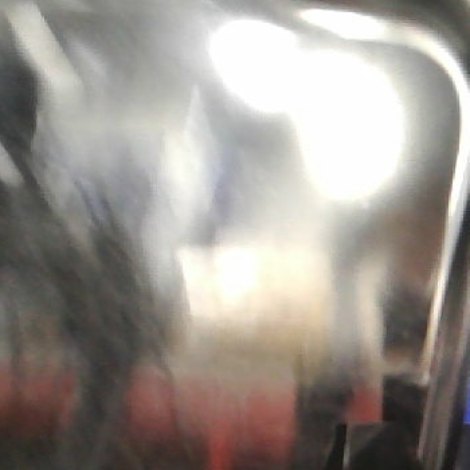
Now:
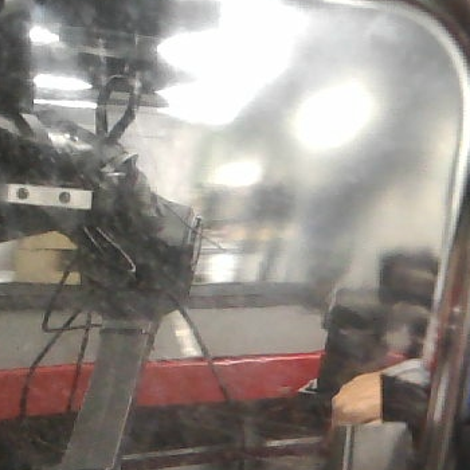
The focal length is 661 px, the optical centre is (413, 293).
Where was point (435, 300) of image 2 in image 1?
[433, 333]
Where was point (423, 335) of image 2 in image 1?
[422, 364]
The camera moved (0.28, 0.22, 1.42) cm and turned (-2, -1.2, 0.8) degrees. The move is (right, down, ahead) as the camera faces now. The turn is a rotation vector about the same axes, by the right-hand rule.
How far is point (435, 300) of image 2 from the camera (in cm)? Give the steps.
In image 1: (433, 333)
Lens distortion: small
Without the rotation = (433, 333) rotated by (2, 1.2, -0.8) degrees = (447, 310)
Shift in x = 447 - 435 = 12 px
Pixels from centre = 447 - 413 = 34 px
Depth = (focal length * move right - pixels from centre * move ahead) / shift = (661 * 0.28 - 34 * 1.42) / 12 = (185.08 - 48.28) / 12 = 136.8 / 12 = 11.4 cm
